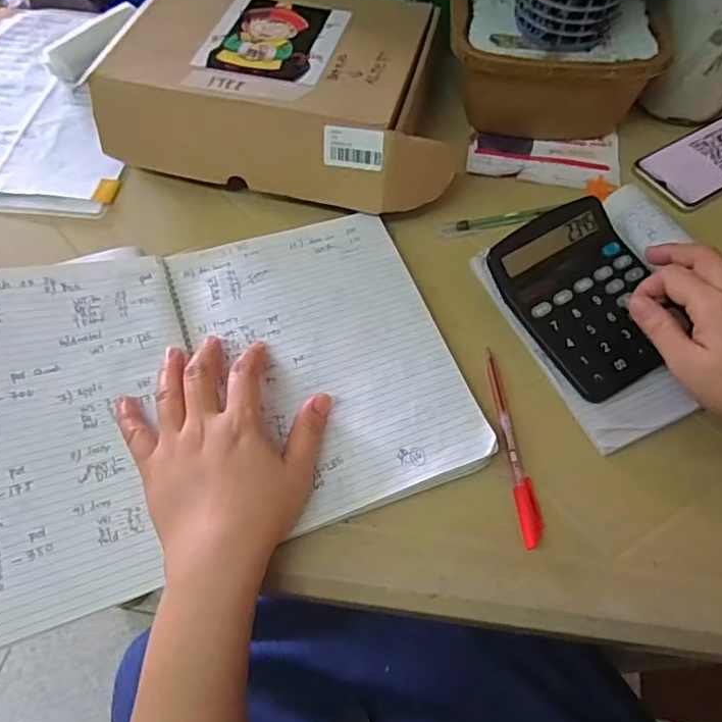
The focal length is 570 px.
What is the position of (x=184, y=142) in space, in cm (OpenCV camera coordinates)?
(-14.8, -18.5, 51.4)

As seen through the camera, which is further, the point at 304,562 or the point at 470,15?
the point at 470,15

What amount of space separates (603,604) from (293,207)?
16.14 inches

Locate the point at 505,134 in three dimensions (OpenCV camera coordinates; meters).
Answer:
(0.147, -0.226, 0.574)

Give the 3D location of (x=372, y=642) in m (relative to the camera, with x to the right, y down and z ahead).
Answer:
(0.012, 0.249, 0.496)

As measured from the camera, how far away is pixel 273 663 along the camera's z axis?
514 mm

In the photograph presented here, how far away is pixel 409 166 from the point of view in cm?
48.0

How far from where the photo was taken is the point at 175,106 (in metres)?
0.498

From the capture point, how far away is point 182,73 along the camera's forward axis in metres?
0.513

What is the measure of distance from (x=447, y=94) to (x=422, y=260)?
21.5 centimetres

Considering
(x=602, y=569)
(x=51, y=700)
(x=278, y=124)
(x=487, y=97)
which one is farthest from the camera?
(x=51, y=700)

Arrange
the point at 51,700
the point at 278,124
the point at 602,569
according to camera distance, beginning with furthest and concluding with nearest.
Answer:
the point at 51,700
the point at 278,124
the point at 602,569

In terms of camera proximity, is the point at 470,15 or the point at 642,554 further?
the point at 470,15

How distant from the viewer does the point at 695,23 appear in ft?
1.618

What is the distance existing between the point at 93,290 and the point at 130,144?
0.165 meters

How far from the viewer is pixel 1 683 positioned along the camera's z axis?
3.142 ft

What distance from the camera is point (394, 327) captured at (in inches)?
17.50

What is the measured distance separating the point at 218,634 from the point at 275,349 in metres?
0.202

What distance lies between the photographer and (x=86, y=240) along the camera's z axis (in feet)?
1.694

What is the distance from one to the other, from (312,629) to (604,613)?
27.4 centimetres

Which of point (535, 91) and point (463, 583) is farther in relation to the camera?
point (535, 91)

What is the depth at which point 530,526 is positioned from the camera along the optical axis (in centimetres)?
36.5

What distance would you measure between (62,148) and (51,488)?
13.68 inches
